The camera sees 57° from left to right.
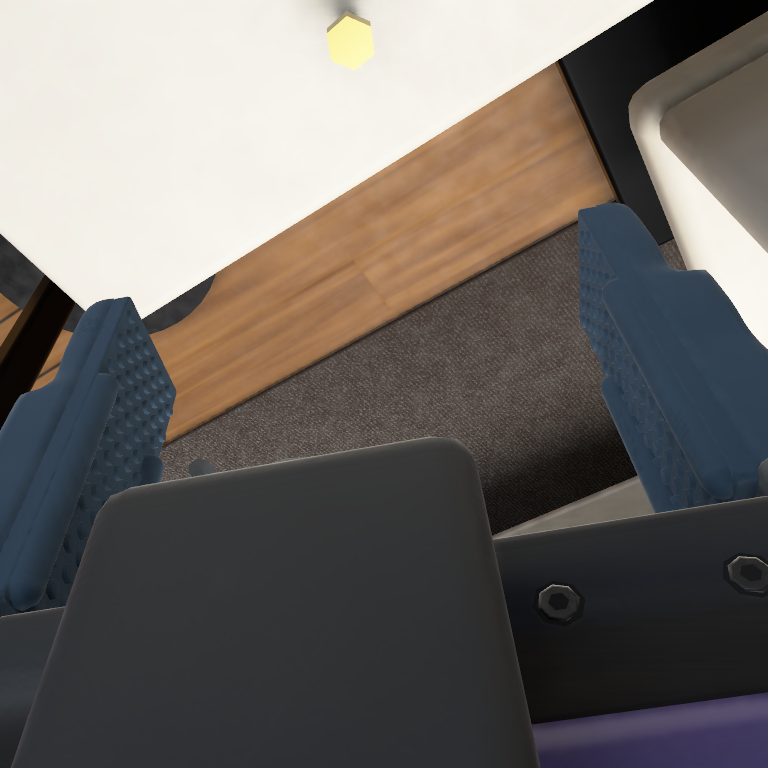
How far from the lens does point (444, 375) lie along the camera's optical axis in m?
1.473

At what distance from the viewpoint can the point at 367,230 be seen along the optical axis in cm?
127.0

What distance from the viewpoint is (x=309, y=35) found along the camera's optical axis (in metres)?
0.372

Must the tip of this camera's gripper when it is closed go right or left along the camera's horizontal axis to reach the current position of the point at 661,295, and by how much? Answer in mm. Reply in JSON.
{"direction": "right", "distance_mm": 50}

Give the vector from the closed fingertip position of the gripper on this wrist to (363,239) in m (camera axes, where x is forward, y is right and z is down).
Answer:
(1.123, -0.032, -0.243)

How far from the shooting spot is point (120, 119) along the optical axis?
0.394 meters

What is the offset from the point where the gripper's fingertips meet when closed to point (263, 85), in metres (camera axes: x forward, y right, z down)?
(0.229, -0.061, -0.145)

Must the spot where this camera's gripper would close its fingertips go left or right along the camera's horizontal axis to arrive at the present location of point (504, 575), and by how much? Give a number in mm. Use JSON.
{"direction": "right", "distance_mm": 17}

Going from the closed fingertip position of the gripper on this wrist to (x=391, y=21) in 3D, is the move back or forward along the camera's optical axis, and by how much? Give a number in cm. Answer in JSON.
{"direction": "forward", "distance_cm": 21.2}

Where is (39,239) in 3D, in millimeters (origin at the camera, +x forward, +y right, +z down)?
(438, -212, -89)

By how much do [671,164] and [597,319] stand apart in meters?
0.636

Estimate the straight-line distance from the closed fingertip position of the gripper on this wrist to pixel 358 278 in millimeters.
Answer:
1189

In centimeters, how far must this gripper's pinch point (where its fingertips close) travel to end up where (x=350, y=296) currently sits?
120.9

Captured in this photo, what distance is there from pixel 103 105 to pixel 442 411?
1.200 metres

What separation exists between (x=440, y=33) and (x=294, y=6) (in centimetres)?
7.7

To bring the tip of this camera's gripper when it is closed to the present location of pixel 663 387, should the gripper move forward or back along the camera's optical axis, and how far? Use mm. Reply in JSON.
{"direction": "back", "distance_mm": 55}

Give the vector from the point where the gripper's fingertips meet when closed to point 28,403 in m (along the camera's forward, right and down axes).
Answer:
(-0.031, -0.058, 0.020)

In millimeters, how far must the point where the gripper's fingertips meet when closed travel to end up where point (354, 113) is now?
276

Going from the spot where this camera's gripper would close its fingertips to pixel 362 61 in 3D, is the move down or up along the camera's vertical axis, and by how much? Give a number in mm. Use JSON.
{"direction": "up", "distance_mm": 137}

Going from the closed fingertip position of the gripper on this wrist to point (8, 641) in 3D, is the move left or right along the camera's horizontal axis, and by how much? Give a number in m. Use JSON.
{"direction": "left", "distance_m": 0.035}
